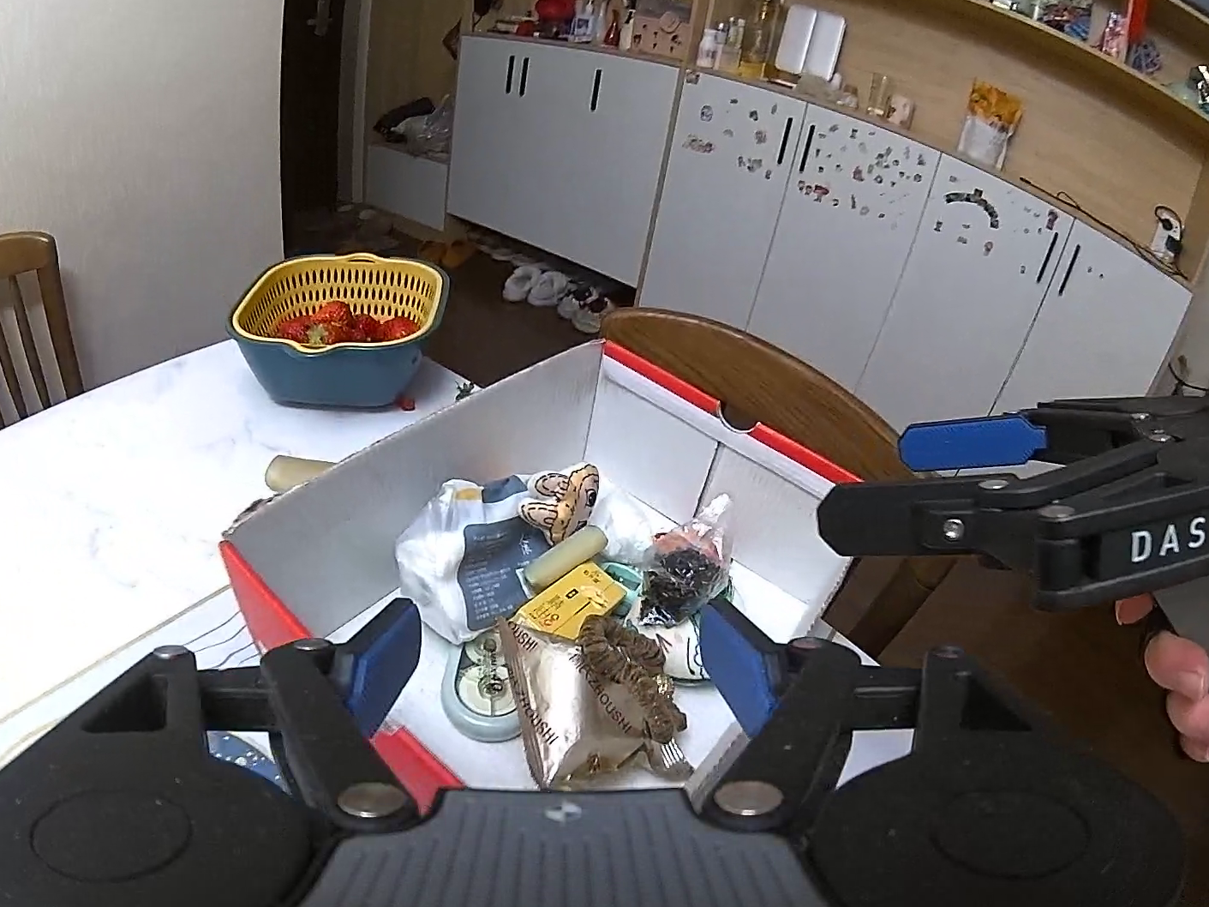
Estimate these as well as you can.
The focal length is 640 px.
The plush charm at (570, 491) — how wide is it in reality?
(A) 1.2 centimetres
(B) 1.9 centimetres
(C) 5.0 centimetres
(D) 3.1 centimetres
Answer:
(C) 5.0 centimetres
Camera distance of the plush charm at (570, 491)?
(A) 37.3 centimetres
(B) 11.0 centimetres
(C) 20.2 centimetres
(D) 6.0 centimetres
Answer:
(A) 37.3 centimetres
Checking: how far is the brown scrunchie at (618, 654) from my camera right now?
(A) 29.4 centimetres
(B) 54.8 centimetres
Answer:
(A) 29.4 centimetres
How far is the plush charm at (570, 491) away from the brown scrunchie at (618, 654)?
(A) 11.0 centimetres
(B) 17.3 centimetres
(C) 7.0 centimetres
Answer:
(A) 11.0 centimetres
